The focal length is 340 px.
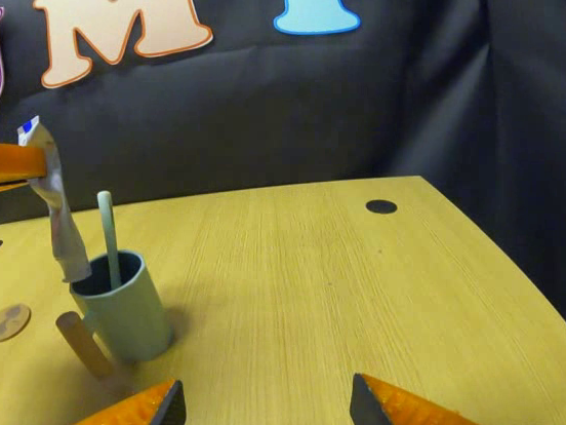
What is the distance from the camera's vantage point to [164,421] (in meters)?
0.095

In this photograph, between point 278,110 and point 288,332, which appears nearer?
point 288,332

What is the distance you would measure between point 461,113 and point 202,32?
56.9cm

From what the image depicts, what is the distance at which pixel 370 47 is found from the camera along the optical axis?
1.811 feet

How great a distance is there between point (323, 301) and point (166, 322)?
173 mm

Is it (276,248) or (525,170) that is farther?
(525,170)

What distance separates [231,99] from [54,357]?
55.5 cm

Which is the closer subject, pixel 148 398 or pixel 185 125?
pixel 148 398

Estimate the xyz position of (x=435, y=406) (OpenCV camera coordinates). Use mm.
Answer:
(62, 83, 97)

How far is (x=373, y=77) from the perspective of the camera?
585 millimetres

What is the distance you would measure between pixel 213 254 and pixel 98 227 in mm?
303

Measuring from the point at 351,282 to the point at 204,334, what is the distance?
183 millimetres

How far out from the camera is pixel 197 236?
1.708ft

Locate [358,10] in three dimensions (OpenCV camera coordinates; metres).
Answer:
(0.149, -0.448, 0.513)

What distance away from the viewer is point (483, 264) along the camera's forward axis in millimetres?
382

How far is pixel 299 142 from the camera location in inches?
25.32

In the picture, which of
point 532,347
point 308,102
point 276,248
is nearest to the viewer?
point 532,347

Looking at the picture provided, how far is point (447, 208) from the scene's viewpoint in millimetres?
538

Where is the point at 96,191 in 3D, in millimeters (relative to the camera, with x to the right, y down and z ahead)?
(-415, -63, 653)

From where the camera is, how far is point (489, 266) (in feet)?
1.235

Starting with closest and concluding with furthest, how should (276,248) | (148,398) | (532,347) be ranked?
1. (148,398)
2. (532,347)
3. (276,248)

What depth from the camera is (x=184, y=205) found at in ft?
2.092

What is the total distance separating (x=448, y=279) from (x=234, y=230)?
1.102ft
